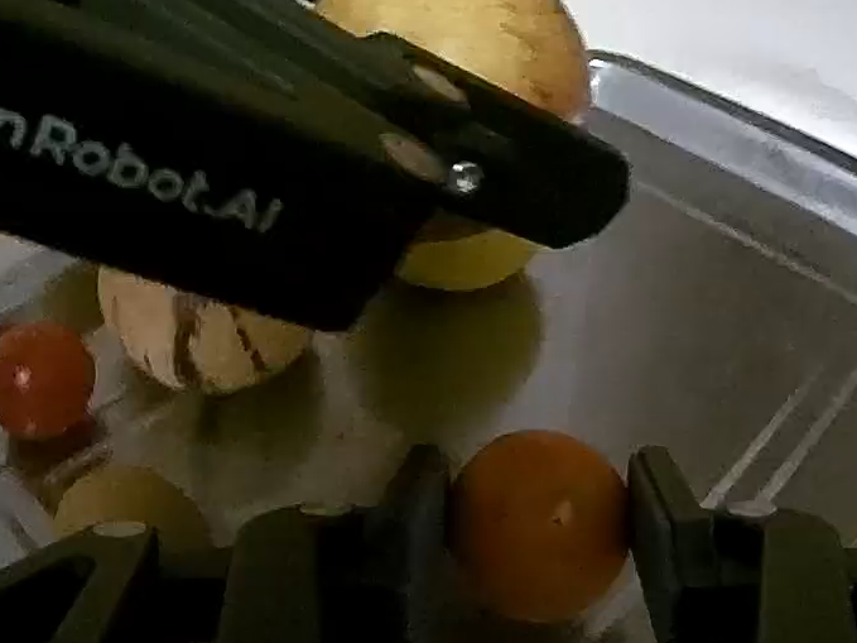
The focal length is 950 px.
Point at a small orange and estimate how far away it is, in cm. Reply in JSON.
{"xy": [538, 510], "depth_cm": 13.3}
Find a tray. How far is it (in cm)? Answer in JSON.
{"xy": [826, 345], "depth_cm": 24.9}
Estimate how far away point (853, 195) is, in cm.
29.6
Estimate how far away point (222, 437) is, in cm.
19.2
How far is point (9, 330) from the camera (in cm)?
17.9
